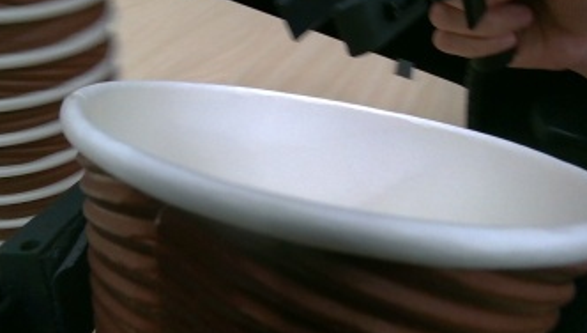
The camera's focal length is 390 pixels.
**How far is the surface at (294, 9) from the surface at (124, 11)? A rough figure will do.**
I'd say 13 inches.

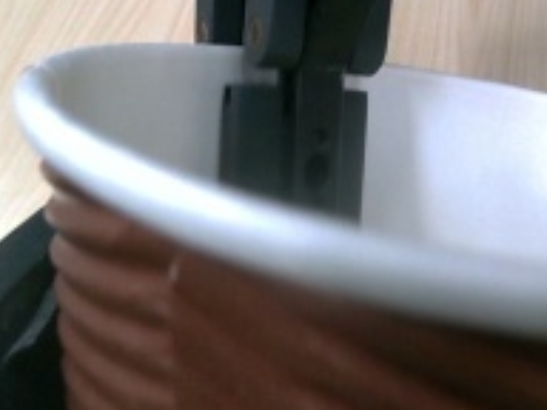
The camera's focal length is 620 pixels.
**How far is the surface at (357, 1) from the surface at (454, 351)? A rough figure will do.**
I'd say 2 inches.

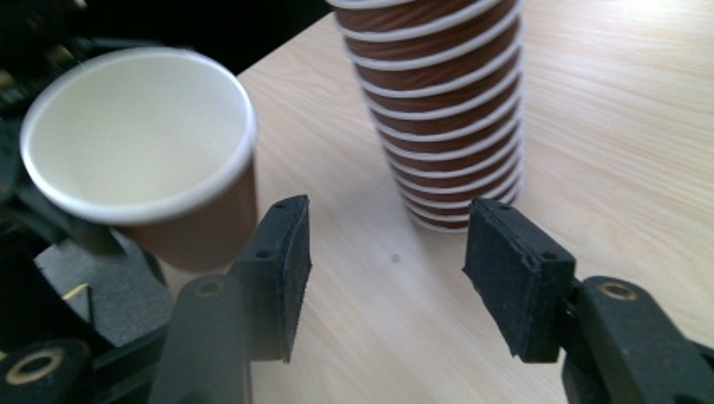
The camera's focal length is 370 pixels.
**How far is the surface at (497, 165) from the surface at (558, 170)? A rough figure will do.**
I'd say 3 inches.

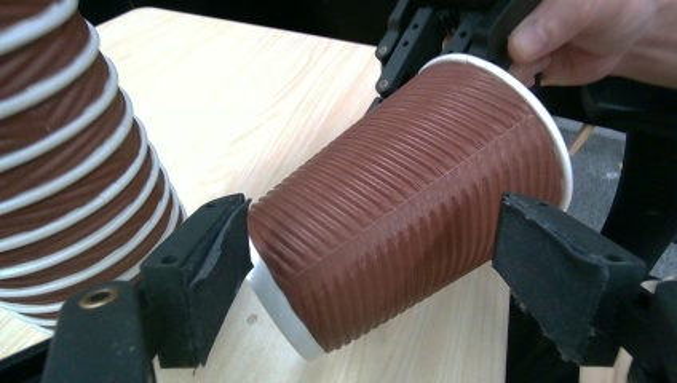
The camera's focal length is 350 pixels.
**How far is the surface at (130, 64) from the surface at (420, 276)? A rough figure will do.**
I'd say 19 inches.

